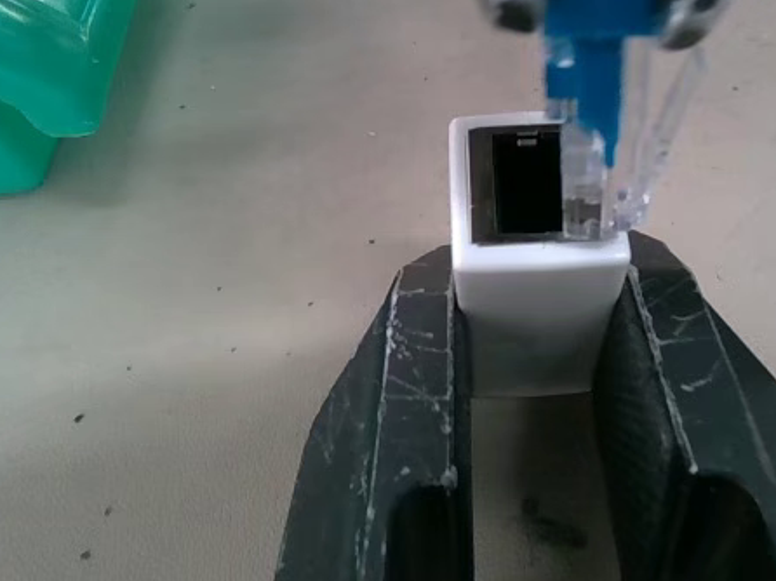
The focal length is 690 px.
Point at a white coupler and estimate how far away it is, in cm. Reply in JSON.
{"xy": [536, 260], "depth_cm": 7.3}
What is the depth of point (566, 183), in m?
0.067
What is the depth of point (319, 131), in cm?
12.8
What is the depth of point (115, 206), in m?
0.122
